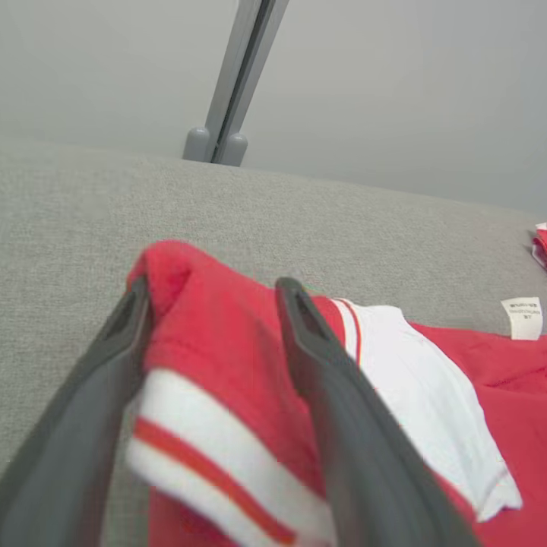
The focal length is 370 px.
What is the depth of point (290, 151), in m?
0.720
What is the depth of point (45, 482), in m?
0.055
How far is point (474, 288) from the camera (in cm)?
33.4
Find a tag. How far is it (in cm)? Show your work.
Position in the image: (523, 310)
Edge pixels: (519, 297), (526, 340)
Apparent size = √((526 - 519)² + (340 - 297)²) = 44 px
True size ≈ 3.0 cm
Depth = focal length × true size / apparent size = 370 × 3.0 / 44 = 25.2 cm
